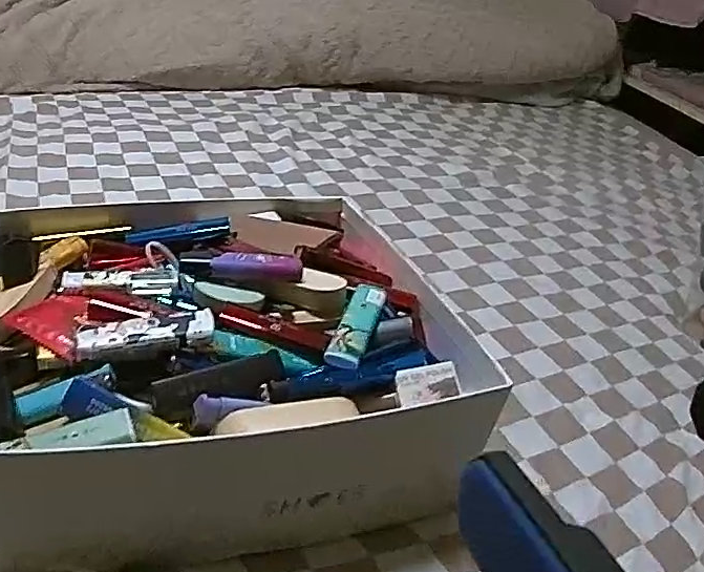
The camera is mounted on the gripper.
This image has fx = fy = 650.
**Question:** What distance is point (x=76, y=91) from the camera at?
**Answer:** About 101.5 cm from the camera.

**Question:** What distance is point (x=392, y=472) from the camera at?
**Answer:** About 37.1 cm from the camera.

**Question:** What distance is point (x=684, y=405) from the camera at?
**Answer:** About 57.7 cm from the camera.

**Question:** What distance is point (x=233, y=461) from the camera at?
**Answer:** About 30.8 cm from the camera.

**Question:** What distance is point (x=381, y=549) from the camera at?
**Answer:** About 39.1 cm from the camera.

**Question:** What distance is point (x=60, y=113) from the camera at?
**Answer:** About 92.3 cm from the camera.

